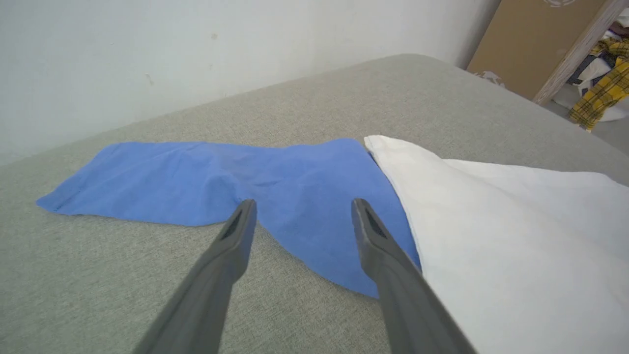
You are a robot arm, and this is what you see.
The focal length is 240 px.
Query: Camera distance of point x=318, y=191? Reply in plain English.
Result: 199 millimetres from the camera.
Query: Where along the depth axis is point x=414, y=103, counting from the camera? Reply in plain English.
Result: 354 millimetres or so.
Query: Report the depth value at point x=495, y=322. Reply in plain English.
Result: I'd estimate 133 millimetres.
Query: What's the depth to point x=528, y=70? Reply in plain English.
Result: 753 millimetres.
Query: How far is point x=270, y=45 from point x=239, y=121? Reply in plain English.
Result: My estimate is 261 millimetres.
